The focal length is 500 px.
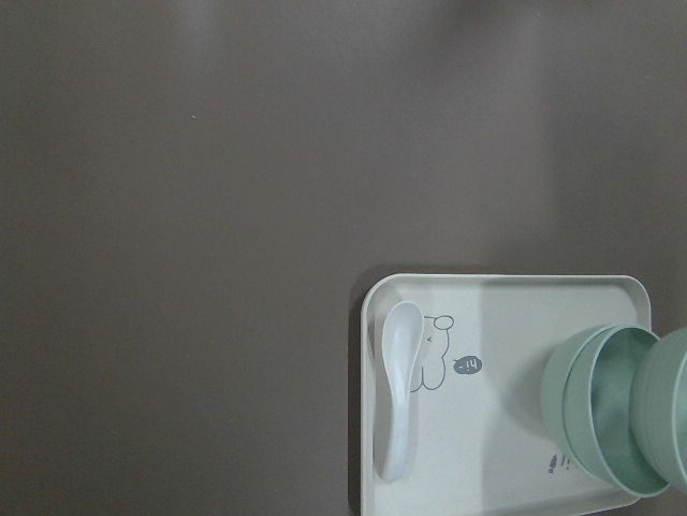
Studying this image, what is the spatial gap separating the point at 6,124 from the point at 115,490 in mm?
257

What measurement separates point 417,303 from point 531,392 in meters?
0.14

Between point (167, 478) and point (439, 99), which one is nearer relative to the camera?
point (167, 478)

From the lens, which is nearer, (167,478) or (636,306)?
(167,478)

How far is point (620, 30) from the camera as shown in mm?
513

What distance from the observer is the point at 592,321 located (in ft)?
1.58

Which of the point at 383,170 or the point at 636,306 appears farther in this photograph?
the point at 636,306

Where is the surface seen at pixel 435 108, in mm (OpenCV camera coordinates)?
(80, -134, 437)

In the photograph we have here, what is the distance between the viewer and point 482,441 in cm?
43.7

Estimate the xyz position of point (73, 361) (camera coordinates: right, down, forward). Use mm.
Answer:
(-183, 68, 337)

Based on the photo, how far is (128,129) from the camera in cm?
35.4

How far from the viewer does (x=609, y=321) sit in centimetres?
48.9

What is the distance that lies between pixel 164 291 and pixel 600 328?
358mm

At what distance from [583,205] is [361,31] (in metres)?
0.27

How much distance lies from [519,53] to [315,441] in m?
0.39

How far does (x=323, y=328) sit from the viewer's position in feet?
1.30

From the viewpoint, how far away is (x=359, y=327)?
0.41 metres

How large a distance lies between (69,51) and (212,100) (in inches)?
3.89

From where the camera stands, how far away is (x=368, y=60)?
41.7 centimetres

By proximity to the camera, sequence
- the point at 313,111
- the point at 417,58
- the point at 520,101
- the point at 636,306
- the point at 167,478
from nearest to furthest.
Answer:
the point at 167,478 < the point at 313,111 < the point at 417,58 < the point at 520,101 < the point at 636,306

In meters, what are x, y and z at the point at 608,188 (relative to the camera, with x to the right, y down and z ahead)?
(0.264, -0.072, 0.498)

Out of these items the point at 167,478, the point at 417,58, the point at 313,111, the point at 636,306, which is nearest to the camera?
the point at 167,478

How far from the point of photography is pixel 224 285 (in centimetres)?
37.2
